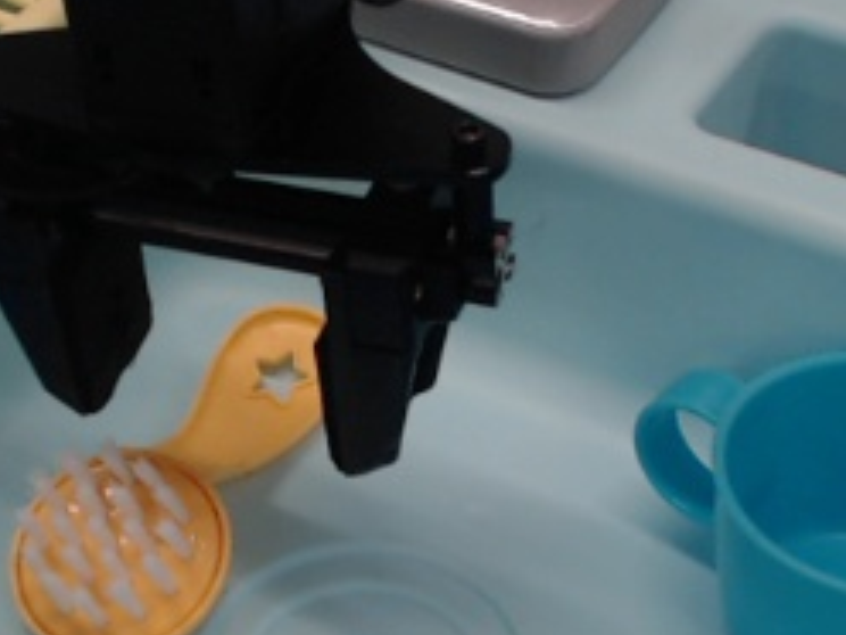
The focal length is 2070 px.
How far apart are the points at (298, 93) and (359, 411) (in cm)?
5.4
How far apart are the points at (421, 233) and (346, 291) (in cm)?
1.5
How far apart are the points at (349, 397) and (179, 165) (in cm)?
5.0
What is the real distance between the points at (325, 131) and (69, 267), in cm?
6.0
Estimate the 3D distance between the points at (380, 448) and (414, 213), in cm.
4.8
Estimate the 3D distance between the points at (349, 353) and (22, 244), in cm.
5.8
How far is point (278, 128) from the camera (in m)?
0.318
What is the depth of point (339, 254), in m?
0.325
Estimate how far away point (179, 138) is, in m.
0.316
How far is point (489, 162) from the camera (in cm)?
30.9
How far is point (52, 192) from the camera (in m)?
0.342
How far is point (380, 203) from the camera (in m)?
0.321
